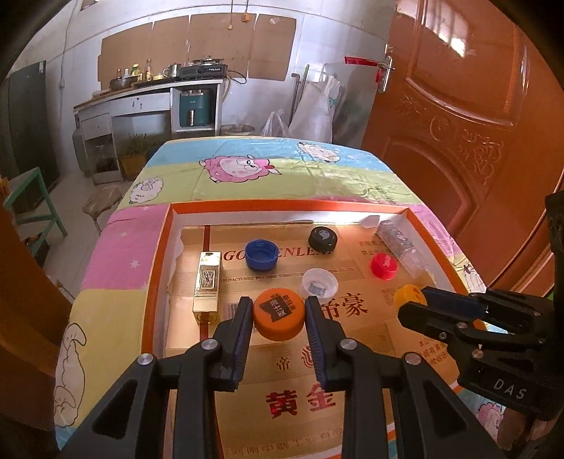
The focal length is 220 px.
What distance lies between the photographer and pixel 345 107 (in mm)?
1276

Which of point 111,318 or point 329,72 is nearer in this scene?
point 111,318

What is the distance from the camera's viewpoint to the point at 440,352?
151 mm

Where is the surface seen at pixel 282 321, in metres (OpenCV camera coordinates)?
(0.001, 0.039, 0.110)

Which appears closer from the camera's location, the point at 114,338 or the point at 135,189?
the point at 114,338

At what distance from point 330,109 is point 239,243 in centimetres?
127.4

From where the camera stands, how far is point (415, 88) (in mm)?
518

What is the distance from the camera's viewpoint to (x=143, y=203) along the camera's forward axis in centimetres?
24.1

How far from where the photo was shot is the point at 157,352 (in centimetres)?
11.8

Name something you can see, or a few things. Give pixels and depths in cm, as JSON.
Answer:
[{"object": "gold lipstick case", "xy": [207, 286], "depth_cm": 15.2}, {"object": "orange cap", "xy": [279, 314], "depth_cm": 11.3}, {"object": "orange-rimmed tray", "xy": [158, 263], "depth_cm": 15.4}]

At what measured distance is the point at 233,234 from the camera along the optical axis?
220mm

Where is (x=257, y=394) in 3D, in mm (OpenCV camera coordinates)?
(-15, 97, 119)

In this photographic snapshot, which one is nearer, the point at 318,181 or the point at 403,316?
the point at 403,316

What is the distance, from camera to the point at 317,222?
0.817 ft

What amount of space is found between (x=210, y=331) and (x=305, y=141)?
1.551ft

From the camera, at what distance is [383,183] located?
389mm

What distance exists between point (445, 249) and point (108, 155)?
6.772ft

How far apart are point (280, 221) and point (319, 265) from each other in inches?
2.70
